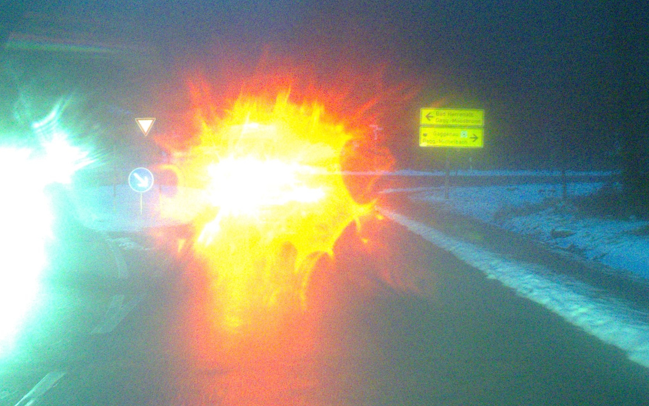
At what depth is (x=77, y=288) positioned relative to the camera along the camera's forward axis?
1557 cm

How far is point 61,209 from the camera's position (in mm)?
30287

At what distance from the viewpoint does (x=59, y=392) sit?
28.3 ft

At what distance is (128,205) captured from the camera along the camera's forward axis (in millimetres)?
30693

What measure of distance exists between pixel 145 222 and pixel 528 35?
59.2 feet

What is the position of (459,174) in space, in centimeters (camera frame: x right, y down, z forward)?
(469, -98, 4375)

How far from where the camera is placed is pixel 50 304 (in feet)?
47.4

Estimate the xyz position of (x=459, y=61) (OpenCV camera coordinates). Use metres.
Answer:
(4.66, -4.85, 43.51)

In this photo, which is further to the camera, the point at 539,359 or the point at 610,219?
the point at 610,219

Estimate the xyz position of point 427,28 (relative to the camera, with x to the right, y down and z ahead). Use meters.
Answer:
(3.55, -5.95, 43.52)

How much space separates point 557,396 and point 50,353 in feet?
13.9

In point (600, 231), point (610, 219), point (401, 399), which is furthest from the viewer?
point (610, 219)

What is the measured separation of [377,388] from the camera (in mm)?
8886

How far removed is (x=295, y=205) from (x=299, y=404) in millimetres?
15388

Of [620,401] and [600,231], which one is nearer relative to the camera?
[620,401]

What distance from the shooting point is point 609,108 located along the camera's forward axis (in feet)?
95.6

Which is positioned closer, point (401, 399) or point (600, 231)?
point (401, 399)

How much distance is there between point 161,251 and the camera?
3073 centimetres

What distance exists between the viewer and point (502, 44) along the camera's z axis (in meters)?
43.3

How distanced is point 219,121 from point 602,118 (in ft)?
32.0

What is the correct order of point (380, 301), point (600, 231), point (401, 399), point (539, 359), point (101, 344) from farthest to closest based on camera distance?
point (600, 231) > point (380, 301) > point (101, 344) > point (539, 359) > point (401, 399)

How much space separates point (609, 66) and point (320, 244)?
8.93 meters

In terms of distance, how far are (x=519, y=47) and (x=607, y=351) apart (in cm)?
3336
